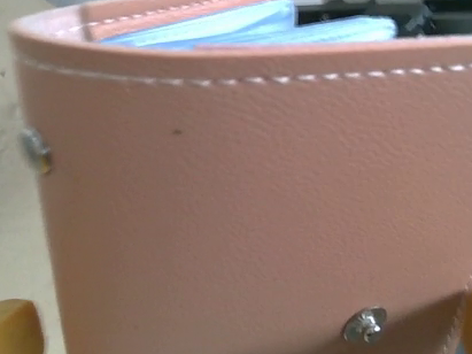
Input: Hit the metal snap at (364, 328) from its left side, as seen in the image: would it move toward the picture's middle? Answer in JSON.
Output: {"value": "no"}
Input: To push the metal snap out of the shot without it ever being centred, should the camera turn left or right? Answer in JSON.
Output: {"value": "left"}
